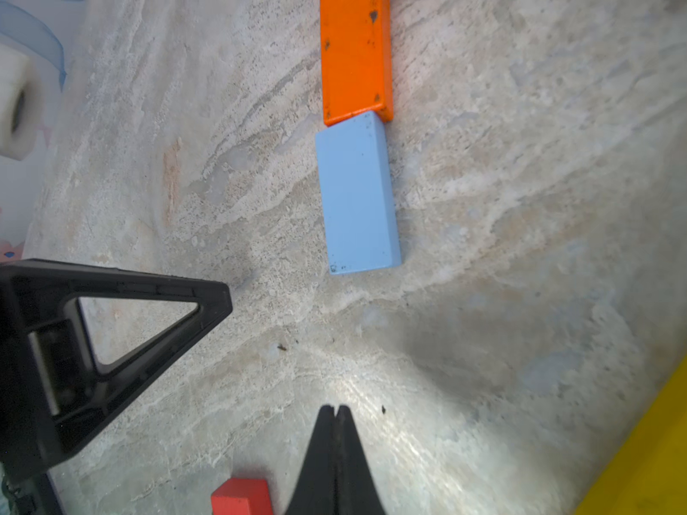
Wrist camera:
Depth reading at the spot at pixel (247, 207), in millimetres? around 165 mm
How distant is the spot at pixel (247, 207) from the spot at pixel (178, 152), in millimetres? around 75 mm
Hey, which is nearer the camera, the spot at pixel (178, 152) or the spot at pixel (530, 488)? the spot at pixel (530, 488)
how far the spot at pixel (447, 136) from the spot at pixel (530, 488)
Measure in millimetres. around 126 mm
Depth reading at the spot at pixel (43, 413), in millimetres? around 92 mm
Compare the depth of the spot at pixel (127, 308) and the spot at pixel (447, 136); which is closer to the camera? the spot at pixel (447, 136)
